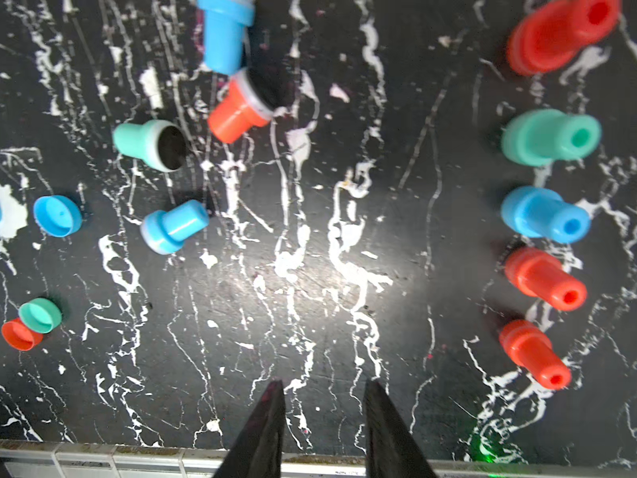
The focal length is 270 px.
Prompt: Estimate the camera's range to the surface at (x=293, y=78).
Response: It's 15.4cm away.

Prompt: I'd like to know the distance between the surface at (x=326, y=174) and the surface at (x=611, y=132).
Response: Around 16.1cm, point to point.

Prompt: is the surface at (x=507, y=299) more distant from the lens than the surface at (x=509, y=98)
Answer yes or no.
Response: Yes.

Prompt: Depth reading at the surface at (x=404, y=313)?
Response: Around 19.1cm.

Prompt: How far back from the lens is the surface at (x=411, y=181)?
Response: Around 16.3cm.

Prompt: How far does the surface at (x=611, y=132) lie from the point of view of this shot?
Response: That's 14.4cm.

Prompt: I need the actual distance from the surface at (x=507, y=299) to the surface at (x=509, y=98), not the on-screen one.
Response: I get 11.9cm.

